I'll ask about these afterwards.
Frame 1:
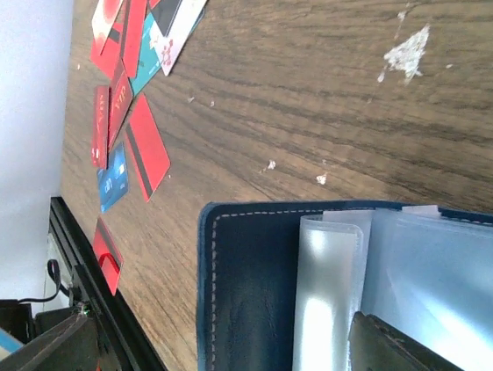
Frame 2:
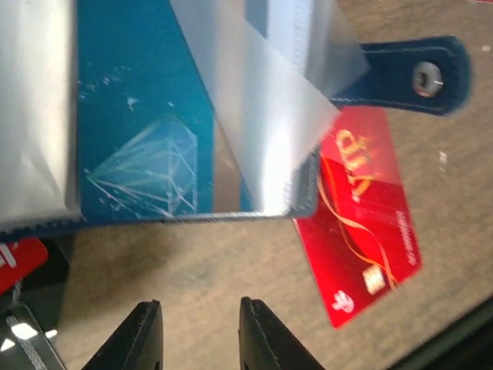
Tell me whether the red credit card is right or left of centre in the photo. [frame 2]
Right.
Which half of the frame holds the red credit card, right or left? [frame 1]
Left.
